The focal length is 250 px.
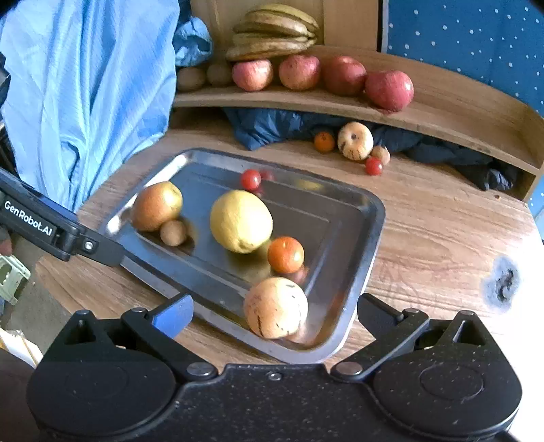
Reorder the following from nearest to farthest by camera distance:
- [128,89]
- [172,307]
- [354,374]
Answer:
[354,374] < [172,307] < [128,89]

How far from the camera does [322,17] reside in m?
0.289

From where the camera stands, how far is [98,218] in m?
0.292

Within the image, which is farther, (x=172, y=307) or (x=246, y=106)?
(x=246, y=106)

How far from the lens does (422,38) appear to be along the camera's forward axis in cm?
24.8

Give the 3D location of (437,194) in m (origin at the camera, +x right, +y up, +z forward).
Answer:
(0.207, 0.051, 0.276)

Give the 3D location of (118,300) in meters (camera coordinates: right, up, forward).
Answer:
(-0.158, -0.066, 0.214)

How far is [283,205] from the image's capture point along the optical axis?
27.9cm

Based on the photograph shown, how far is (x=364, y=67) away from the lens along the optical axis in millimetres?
318

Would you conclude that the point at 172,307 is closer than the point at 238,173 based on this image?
Yes

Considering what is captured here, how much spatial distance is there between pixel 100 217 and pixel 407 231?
1.268 ft

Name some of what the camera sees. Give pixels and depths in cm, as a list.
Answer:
- curved wooden shelf [442,102]: 30.2 cm
- tomato [373,166]: 29.4 cm
- pale spotted fruit [275,308]: 16.4 cm
- pale apple [355,141]: 29.8 cm
- lemon [240,221]: 20.8 cm

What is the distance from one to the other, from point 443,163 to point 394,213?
0.160 metres

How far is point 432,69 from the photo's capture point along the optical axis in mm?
273

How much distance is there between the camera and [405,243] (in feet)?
0.770

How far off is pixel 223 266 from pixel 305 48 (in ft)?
1.083

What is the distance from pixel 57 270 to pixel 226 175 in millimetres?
266

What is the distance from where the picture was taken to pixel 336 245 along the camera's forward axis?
0.787 feet
